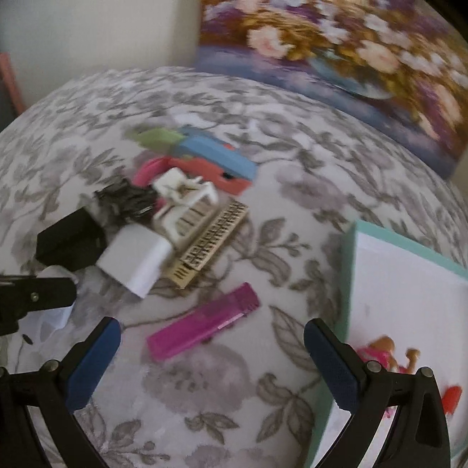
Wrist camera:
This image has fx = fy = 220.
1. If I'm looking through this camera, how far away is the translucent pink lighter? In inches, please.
Looks like 5.5 inches.
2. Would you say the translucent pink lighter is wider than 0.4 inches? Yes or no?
yes
